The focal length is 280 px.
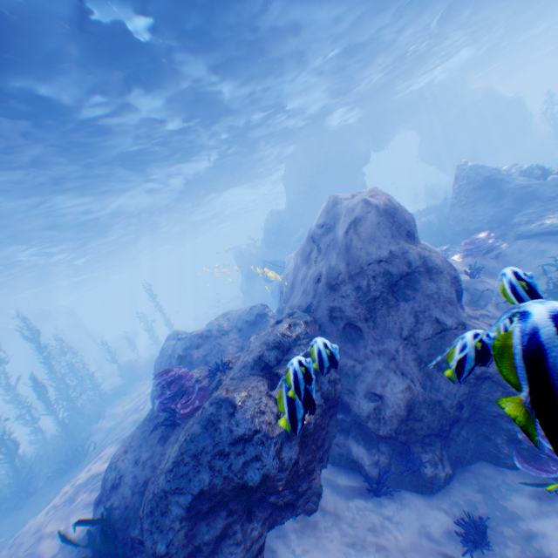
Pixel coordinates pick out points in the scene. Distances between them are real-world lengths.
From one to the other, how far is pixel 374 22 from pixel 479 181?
368 inches

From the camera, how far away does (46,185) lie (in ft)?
45.4

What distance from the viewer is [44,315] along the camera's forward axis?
34.0m

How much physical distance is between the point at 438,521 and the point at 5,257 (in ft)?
90.9

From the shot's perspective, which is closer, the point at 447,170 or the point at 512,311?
the point at 512,311

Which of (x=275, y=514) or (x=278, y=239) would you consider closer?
(x=275, y=514)

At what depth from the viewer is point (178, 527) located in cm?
370

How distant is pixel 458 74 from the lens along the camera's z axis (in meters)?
30.4

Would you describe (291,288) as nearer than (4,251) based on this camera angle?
Yes

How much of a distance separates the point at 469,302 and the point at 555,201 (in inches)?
305

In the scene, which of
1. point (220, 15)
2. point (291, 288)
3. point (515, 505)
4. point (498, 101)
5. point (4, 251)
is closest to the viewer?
point (515, 505)

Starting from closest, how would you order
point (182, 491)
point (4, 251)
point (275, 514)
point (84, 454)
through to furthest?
1. point (182, 491)
2. point (275, 514)
3. point (84, 454)
4. point (4, 251)

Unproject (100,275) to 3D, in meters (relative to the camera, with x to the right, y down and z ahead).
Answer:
(-29.24, -0.50, 45.75)

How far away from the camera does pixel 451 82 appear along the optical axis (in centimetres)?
3044

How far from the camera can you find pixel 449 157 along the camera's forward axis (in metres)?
33.2

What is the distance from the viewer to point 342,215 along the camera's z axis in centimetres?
662

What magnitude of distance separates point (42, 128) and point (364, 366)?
13529mm

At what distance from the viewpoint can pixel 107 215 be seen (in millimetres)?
21625

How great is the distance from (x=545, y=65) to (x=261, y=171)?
6698 centimetres

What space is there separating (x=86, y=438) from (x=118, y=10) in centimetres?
1883

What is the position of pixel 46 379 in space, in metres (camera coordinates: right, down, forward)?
(-28.21, 12.23, 33.88)

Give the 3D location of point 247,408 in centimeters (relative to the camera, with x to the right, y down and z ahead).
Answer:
(-45, 185, 398)

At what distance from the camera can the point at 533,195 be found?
1197 centimetres
